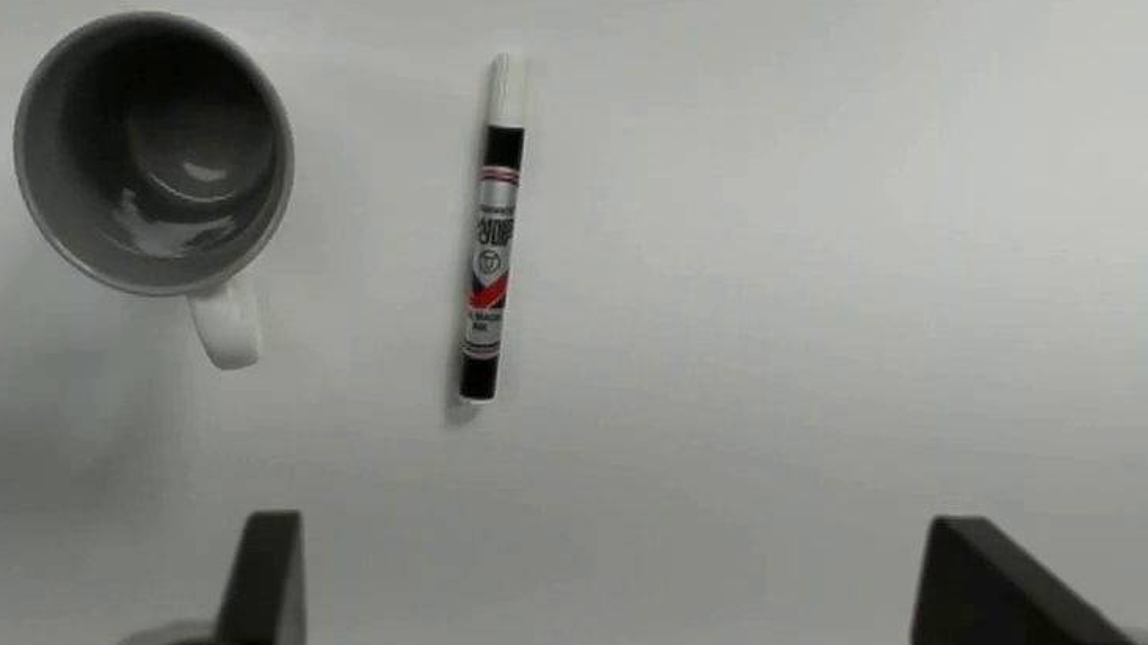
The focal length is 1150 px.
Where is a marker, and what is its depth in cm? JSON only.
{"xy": [512, 68], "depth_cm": 46.2}
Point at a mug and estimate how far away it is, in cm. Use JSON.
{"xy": [149, 123], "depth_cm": 46.1}
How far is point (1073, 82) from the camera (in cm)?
48.1
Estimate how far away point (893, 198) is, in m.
0.492
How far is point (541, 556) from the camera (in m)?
0.536
